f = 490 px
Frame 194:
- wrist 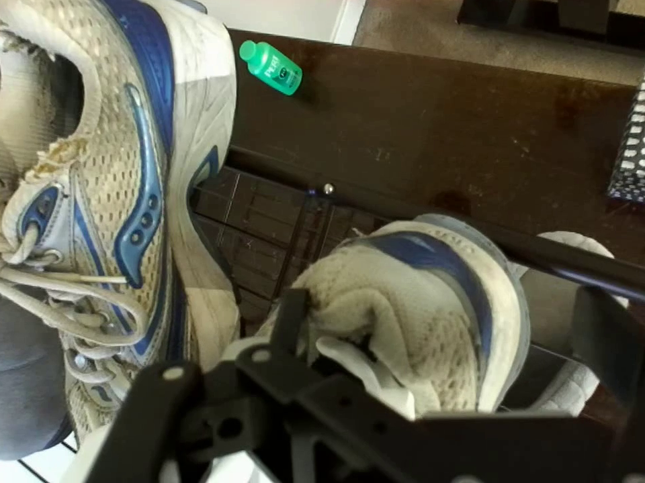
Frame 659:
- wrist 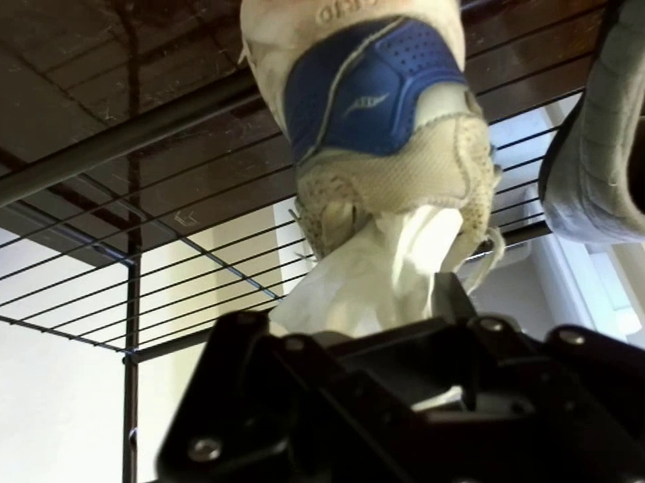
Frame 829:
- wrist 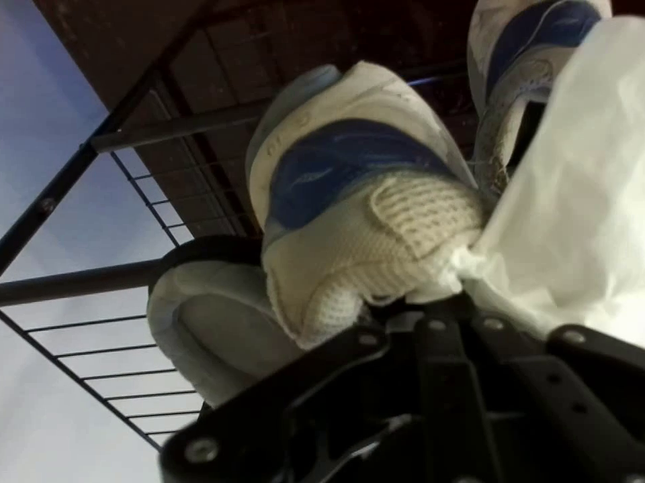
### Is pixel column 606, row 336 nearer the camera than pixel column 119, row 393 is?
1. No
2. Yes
2.

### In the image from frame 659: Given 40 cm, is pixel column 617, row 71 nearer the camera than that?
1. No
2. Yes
2.

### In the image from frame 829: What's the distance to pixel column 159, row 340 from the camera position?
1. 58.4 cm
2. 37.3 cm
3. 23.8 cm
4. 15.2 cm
3.

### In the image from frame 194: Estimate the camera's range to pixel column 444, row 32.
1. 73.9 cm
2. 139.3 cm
2.

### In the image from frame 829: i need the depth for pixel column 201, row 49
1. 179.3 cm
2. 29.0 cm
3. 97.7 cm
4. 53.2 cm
4.

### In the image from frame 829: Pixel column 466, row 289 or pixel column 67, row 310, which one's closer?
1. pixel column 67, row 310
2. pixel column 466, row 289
2.

